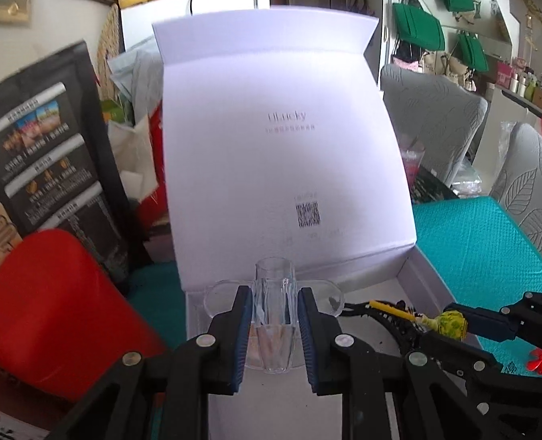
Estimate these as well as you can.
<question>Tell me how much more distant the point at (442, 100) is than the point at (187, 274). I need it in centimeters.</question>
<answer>38.1</answer>
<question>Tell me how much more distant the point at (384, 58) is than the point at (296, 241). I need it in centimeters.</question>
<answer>119.9</answer>
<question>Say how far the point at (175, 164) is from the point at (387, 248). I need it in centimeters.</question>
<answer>20.1</answer>
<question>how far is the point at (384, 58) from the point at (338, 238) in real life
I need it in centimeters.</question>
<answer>187.9</answer>
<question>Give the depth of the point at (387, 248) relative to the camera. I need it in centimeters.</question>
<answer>21.0</answer>
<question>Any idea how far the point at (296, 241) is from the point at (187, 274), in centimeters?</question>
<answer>9.2</answer>
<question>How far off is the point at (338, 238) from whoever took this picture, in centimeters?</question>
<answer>20.3</answer>
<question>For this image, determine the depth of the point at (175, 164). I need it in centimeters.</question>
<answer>19.2</answer>
